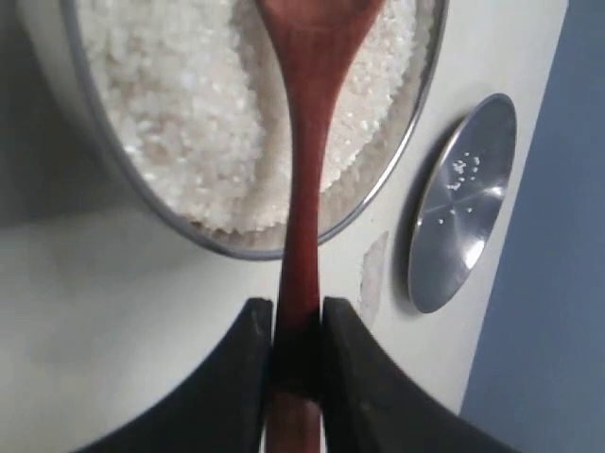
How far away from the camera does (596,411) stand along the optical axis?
579mm

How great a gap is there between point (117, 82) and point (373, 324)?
312 millimetres

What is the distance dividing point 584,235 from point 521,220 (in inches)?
2.78

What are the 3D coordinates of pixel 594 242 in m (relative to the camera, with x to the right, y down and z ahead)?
(0.341, 0.041, 0.547)

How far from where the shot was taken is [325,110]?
10.6cm

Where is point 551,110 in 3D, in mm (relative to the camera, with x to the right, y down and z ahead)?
(293, -112, 551)

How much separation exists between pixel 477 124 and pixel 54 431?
1.163 feet

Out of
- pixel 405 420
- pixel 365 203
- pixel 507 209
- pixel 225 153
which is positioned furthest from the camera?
pixel 507 209

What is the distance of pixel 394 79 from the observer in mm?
170

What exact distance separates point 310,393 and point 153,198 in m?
0.053

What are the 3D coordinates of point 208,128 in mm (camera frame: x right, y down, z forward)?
(-22, -18, 109)

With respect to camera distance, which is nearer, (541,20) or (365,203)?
(365,203)

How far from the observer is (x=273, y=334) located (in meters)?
0.101

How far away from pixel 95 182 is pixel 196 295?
7.3cm

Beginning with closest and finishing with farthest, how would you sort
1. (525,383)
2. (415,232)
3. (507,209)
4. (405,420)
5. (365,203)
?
(405,420), (365,203), (415,232), (507,209), (525,383)

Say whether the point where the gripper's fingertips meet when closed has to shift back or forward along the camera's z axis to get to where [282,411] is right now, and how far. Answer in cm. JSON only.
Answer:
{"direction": "back", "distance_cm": 2.1}

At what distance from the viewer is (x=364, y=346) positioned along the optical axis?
3.58 inches

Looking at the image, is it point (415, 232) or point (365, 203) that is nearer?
point (365, 203)

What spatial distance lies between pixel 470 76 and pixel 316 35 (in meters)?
0.299

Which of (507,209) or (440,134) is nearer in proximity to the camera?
(440,134)

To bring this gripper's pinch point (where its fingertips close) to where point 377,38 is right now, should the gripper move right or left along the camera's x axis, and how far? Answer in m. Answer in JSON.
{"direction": "right", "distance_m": 0.026}

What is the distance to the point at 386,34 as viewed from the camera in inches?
6.26

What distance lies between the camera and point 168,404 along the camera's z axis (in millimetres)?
71

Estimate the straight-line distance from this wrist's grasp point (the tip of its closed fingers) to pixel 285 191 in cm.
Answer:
4.3

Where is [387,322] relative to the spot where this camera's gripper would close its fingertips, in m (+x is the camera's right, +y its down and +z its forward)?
(0.071, 0.063, 0.265)

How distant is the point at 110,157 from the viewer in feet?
0.290

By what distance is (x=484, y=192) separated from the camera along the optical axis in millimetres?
455
